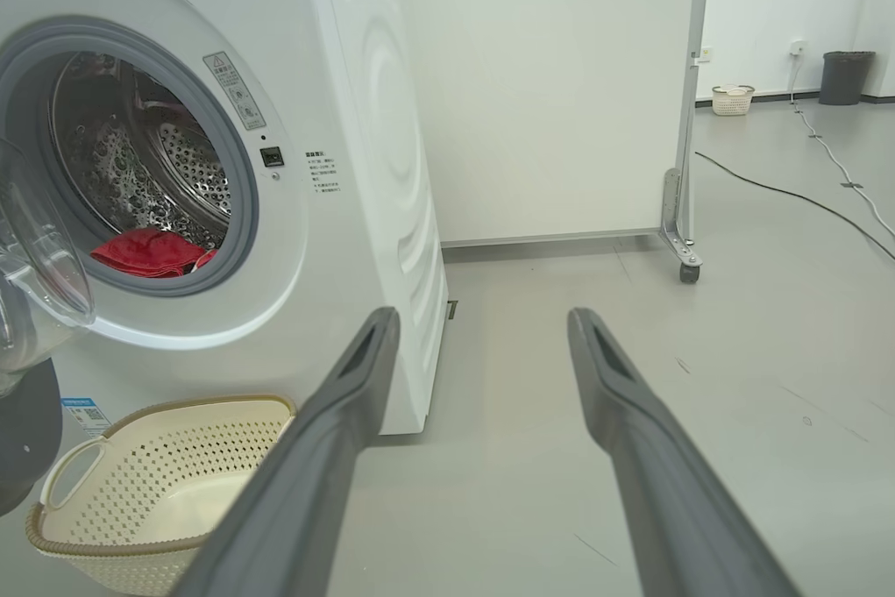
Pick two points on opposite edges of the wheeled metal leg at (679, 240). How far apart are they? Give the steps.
Real size ≈ 25.7 cm
Edges: (665, 180), (689, 282)
Size in pixels = √((689 - 665)² + (282 - 180)²) = 105 px
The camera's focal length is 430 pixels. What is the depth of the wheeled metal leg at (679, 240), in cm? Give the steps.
Depth = focal length × real size / size in pixels = 430 × 25.7 / 105 = 105.2 cm
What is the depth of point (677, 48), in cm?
86.9
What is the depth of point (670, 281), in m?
1.019
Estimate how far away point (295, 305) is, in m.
0.548
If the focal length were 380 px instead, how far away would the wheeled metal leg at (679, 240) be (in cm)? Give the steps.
Depth = focal length × real size / size in pixels = 380 × 25.7 / 105 = 93.0 cm
